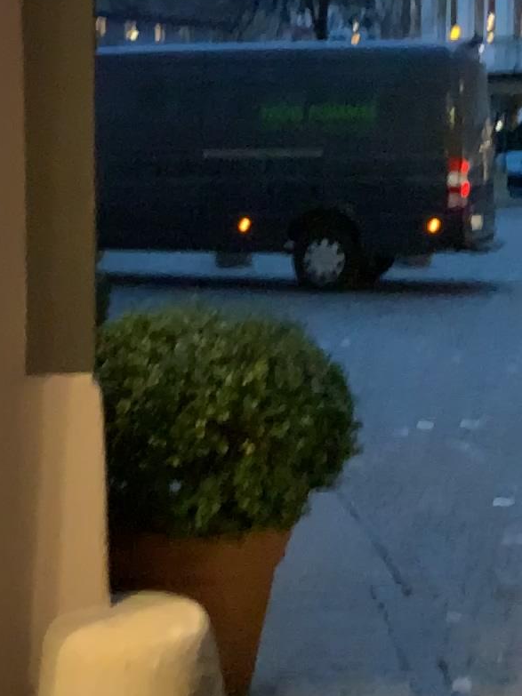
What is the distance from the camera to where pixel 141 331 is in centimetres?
351

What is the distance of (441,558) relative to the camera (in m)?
4.95

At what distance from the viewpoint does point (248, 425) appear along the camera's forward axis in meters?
3.42

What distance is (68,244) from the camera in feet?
10.2

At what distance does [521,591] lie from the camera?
182 inches

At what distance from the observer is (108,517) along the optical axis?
11.4 ft

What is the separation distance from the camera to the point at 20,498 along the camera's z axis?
304cm
